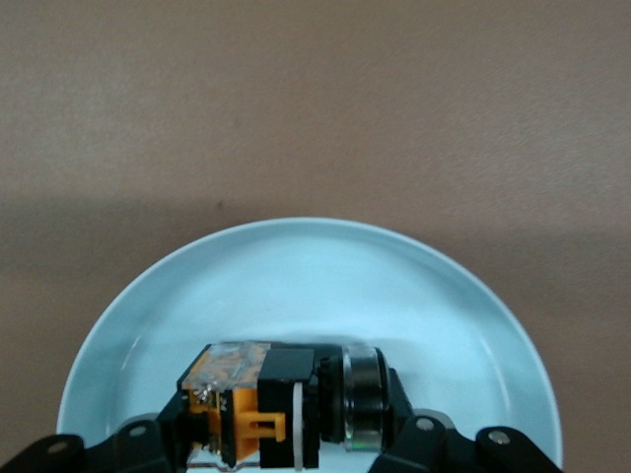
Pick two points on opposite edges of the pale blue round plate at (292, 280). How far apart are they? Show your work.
Physical size ≈ 15.9 cm
Opposite edges: (95, 326), (532, 345)
Apparent size = √((532 − 95)² + (345 − 326)²) = 437 px
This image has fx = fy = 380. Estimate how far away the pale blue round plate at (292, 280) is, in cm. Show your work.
Depth = focal length × physical size / apparent size = 380 × 15.9 / 437 = 13.8 cm
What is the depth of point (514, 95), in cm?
14.3
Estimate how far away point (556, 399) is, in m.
0.16
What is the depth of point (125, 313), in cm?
14.2
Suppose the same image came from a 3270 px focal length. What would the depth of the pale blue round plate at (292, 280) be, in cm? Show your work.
Depth = focal length × physical size / apparent size = 3270 × 15.9 / 437 = 119.0 cm
